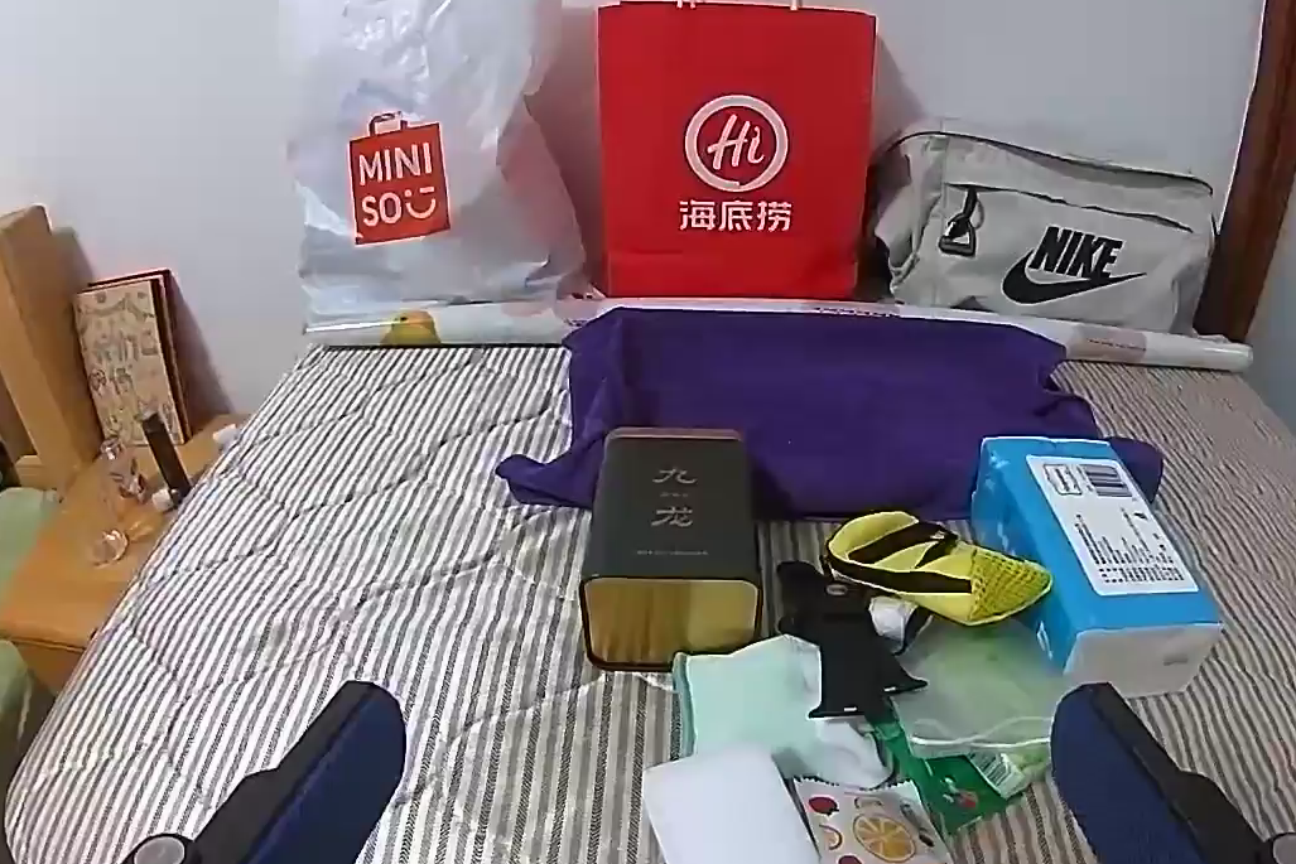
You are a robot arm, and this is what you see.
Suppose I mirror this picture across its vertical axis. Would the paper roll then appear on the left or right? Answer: Left.
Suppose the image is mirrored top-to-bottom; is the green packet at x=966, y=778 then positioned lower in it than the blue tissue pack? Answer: No.
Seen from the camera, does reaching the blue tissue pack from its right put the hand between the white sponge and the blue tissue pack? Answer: No.
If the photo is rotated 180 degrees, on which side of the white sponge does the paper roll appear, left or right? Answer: Left.
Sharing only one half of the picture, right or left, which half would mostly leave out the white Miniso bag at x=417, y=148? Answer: Right.
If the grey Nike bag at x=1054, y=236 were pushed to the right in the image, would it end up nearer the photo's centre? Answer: No.
